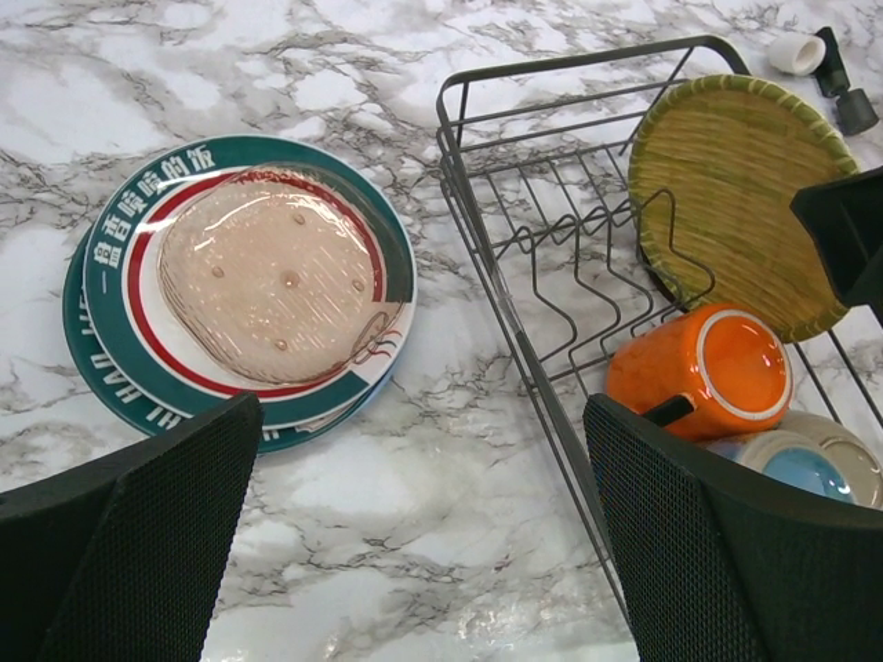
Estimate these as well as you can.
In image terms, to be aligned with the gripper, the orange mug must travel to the left.
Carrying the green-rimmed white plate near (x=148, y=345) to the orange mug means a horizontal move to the right in the frame.
